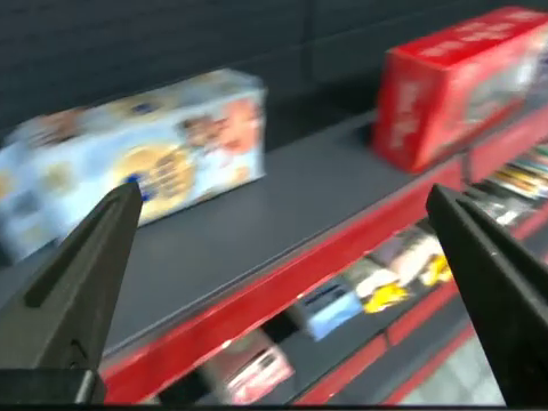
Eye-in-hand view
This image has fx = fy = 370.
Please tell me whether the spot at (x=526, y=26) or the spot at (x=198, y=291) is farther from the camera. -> Comparing how far the spot at (x=526, y=26) and the spot at (x=198, y=291) are from the camera, the farther is the spot at (x=526, y=26).
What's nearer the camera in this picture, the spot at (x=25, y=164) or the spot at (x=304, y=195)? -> Of the spot at (x=25, y=164) and the spot at (x=304, y=195), nearest the camera position is the spot at (x=25, y=164).
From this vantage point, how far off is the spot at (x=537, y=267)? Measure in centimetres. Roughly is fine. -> The distance from the camera to the spot at (x=537, y=267) is 10 centimetres.
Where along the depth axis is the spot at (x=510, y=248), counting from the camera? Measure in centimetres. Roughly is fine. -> The depth of the spot at (x=510, y=248) is 11 centimetres.
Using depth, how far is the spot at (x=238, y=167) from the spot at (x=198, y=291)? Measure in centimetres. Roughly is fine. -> The vector from the spot at (x=238, y=167) to the spot at (x=198, y=291) has a length of 14 centimetres.
